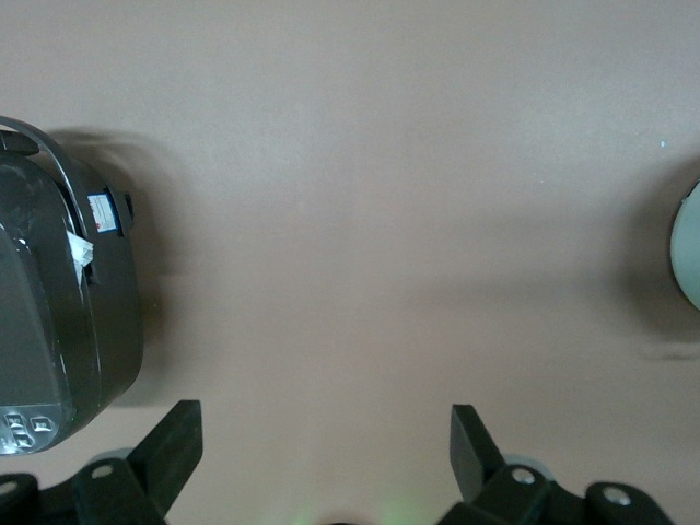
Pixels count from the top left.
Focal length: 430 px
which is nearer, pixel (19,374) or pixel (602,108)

Pixel (19,374)

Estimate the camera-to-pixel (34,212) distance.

44.5 centimeters

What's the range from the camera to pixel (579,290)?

58.9 centimeters

